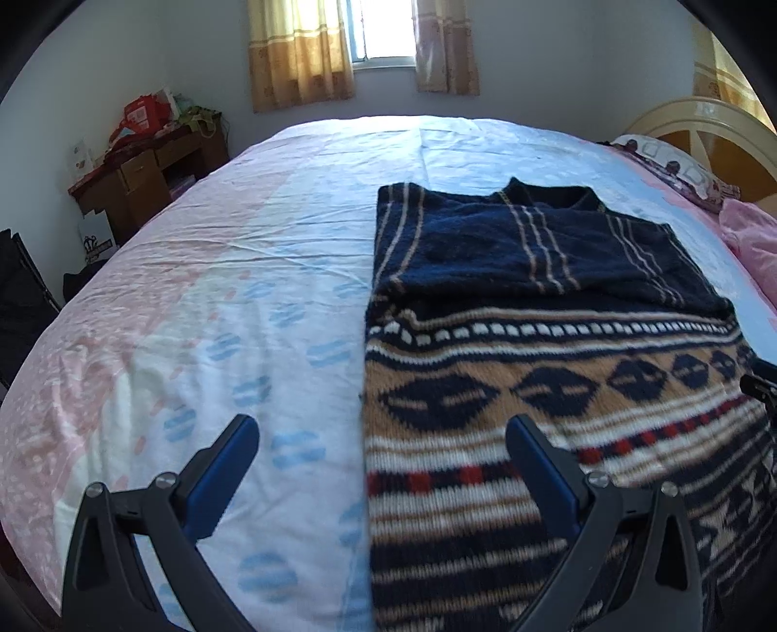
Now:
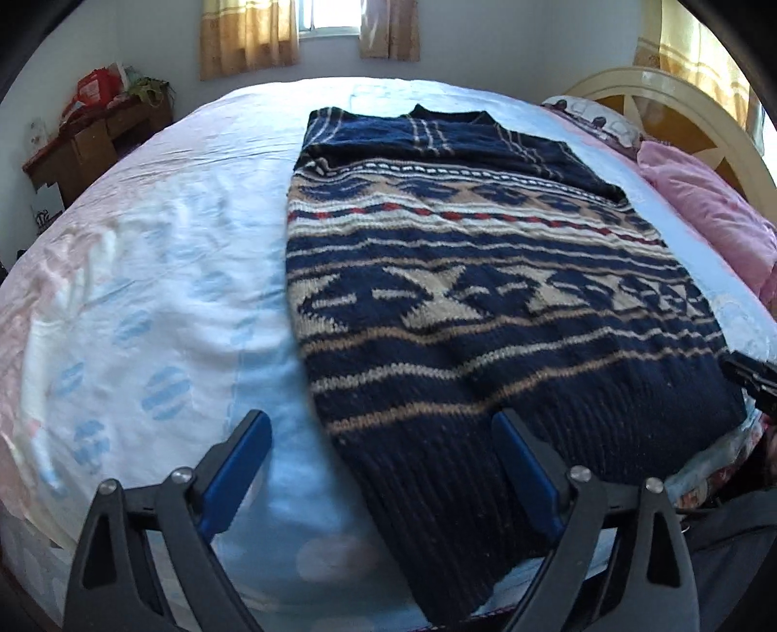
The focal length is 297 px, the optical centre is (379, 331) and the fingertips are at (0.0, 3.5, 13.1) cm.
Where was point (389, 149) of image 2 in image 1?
[500, 289]
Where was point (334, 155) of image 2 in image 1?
[424, 300]
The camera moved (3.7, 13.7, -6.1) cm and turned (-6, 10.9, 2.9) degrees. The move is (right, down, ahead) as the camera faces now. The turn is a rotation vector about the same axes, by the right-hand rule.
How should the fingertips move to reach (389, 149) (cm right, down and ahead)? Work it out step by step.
Same point in image 1: (500, 289)
Lens distortion: too large to triangulate
Depth by eye ≈ 27.3 cm
Right of the camera ≈ 1.0 cm
Down from the camera ≈ -19.3 cm
Offset = (right, down, depth) - fingertips = (1.0, -19.3, 27.3) - (0.0, 3.5, 13.1) = (1.0, -22.8, 14.2) cm
Would closing now pinch that exact spot? no
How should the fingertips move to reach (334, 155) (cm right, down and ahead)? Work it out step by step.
Same point in image 1: (424, 300)
Lens distortion: too large to triangulate
Depth by eye ≈ 26.0 cm
Right of the camera ≈ -4.5 cm
Down from the camera ≈ -17.7 cm
Offset = (right, down, depth) - fingertips = (-4.5, -17.7, 26.0) - (0.0, 3.5, 13.1) = (-4.5, -21.2, 12.9) cm
Would closing now pinch that exact spot? no
